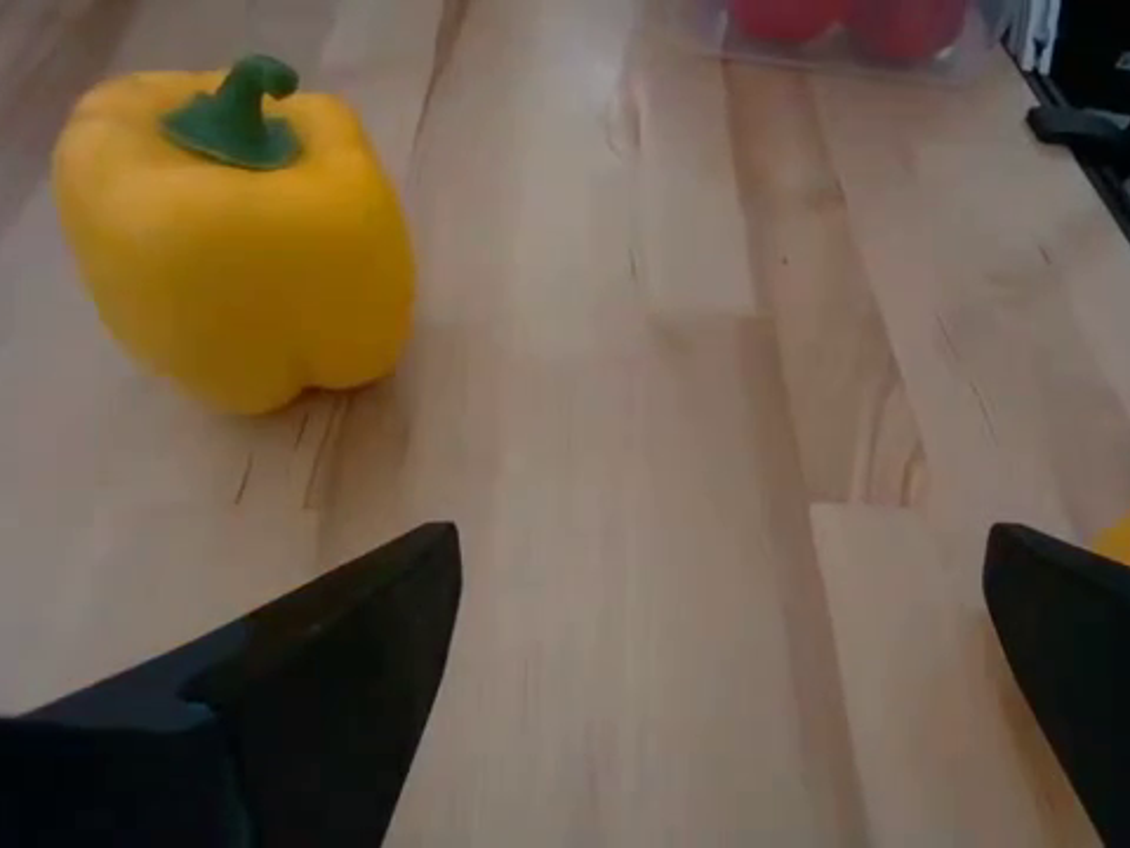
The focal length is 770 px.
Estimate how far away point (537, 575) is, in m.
0.20
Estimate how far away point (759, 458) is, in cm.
24.2
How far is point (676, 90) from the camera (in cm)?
36.5
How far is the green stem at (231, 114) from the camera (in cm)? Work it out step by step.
True span ≈ 2.0 cm
Endpoints: (231, 69), (231, 163)
Span in the image = 163 - 69 = 94 px
Depth = focal length × true span / span in the image = 770 × 2.0 / 94 = 16.4 cm
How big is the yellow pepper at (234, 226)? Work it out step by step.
True span ≈ 8.2 cm
Endpoints: (192, 73), (284, 404)
Span in the image = √((284 - 192)² + (404 - 73)²) = 344 px
